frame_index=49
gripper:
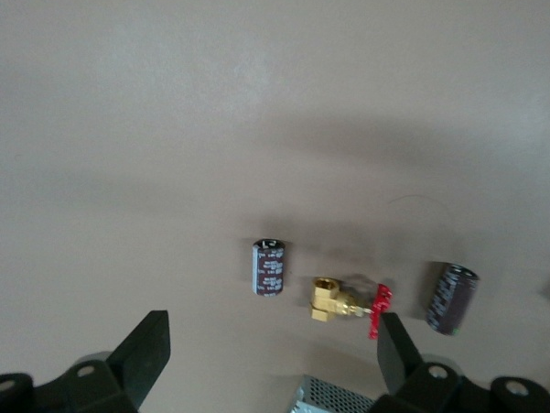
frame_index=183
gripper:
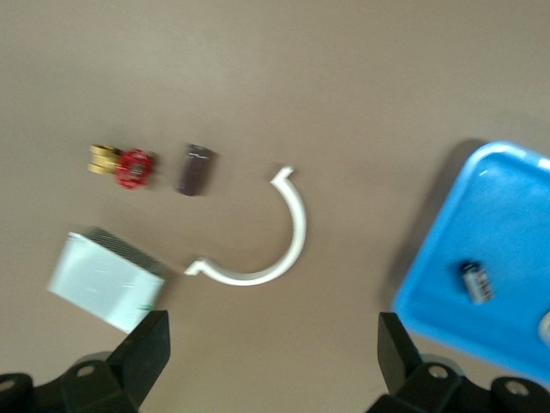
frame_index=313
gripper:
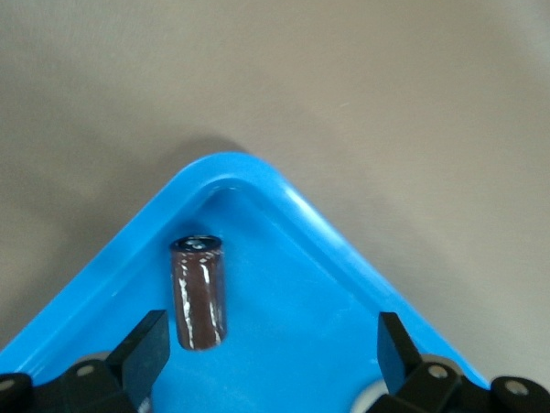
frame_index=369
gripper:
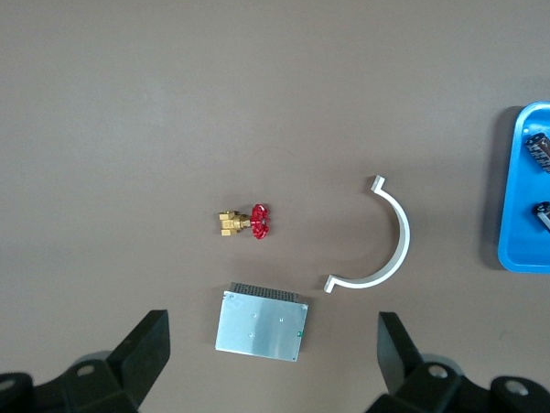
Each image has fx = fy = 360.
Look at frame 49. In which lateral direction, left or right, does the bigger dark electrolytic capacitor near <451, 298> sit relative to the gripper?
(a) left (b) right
(b) right
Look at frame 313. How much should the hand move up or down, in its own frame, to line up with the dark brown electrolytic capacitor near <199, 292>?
0.3 inches up
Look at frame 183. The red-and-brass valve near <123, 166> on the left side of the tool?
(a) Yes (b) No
(a) Yes
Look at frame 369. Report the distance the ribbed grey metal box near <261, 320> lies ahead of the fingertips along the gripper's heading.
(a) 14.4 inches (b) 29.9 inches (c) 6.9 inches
(a) 14.4 inches
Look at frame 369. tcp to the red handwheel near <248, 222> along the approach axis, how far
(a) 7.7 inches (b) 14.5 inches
(b) 14.5 inches
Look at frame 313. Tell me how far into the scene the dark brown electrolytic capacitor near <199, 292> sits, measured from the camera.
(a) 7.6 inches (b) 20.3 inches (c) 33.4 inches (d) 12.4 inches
(a) 7.6 inches
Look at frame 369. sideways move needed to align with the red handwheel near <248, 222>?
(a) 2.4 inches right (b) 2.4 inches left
(b) 2.4 inches left
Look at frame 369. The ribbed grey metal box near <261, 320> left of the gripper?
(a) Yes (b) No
(a) Yes
